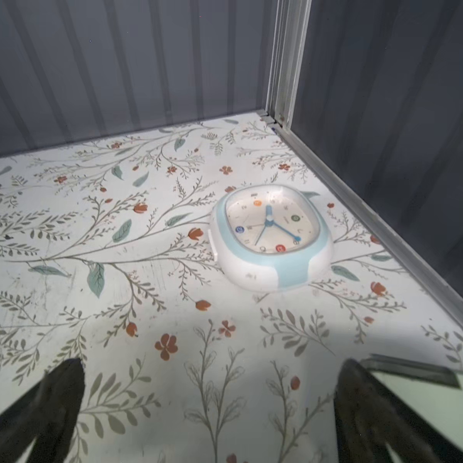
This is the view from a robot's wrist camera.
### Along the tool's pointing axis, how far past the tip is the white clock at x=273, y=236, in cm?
12.9

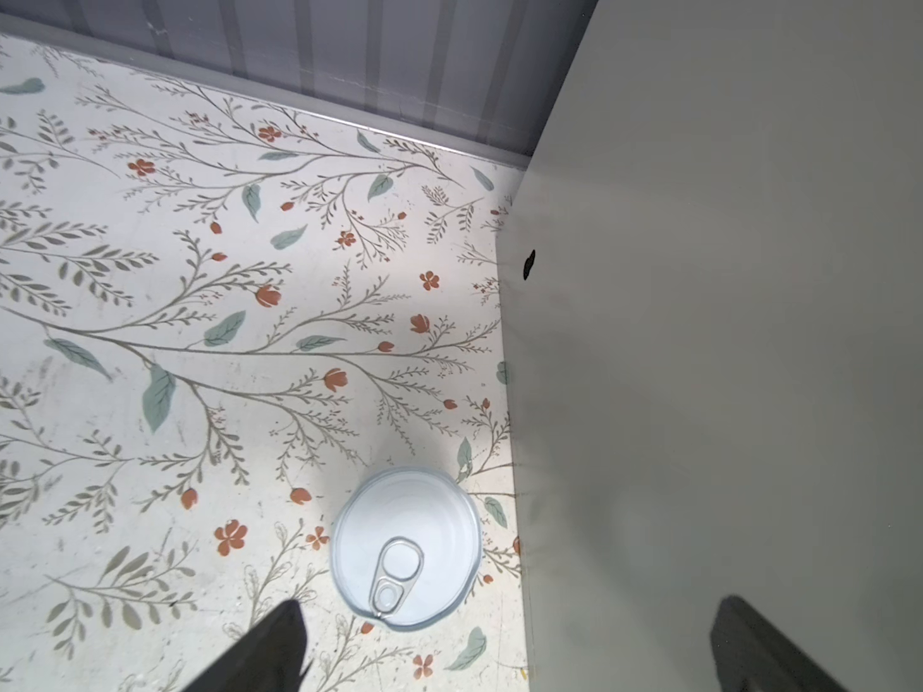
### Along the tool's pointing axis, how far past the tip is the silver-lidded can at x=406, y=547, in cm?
9.5

